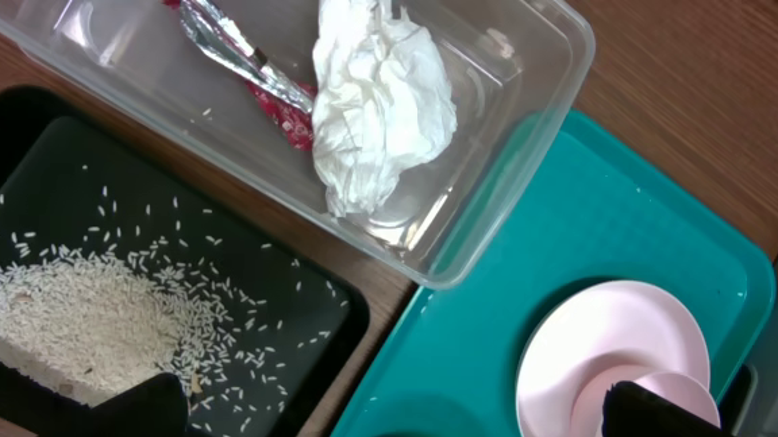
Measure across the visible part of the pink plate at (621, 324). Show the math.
Physical size ≈ 18.1 cm
Edges: (520, 428), (685, 308)
Size in pixels = sqrt((685 - 520)^2 + (428 - 308)^2) = 204 px
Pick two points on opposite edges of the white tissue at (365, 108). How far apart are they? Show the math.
Physical size ≈ 9.9 cm
Edges: (314, 108), (454, 108)
Size in pixels = 454 - 314 = 140 px
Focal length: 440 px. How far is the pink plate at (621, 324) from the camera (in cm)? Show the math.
Distance from the camera = focal length * physical size / size in pixels = 440 * 18.1 / 204 = 39.0 cm
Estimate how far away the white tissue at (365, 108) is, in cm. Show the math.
Distance from the camera = focal length * physical size / size in pixels = 440 * 9.9 / 140 = 31.1 cm
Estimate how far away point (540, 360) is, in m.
0.37
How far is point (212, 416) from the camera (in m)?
0.33
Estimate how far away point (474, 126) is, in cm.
35.2
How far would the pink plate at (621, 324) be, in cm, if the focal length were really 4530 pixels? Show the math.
Distance from the camera = focal length * physical size / size in pixels = 4530 * 18.1 / 204 = 401.9 cm
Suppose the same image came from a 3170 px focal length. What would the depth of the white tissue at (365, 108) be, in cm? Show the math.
Distance from the camera = focal length * physical size / size in pixels = 3170 * 9.9 / 140 = 224.2 cm
